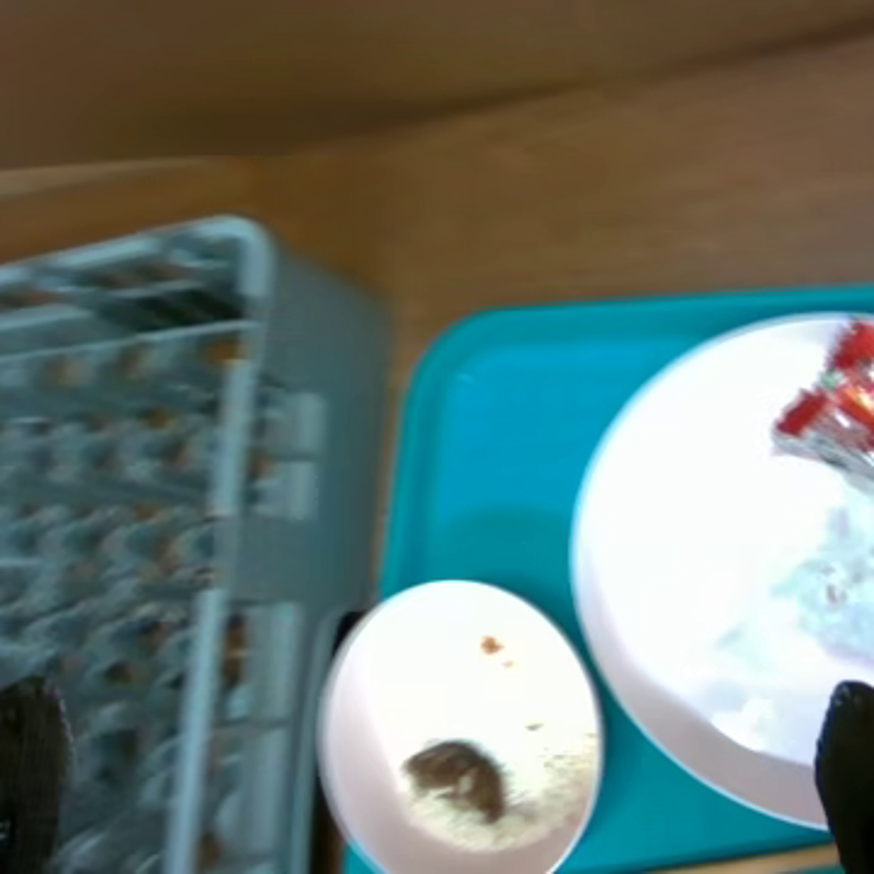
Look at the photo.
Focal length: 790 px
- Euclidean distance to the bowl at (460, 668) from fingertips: 259 mm
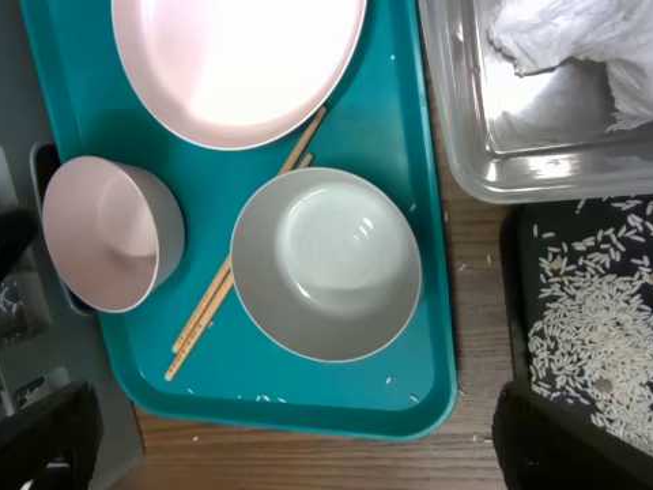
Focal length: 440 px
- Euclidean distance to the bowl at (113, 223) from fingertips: 328 mm
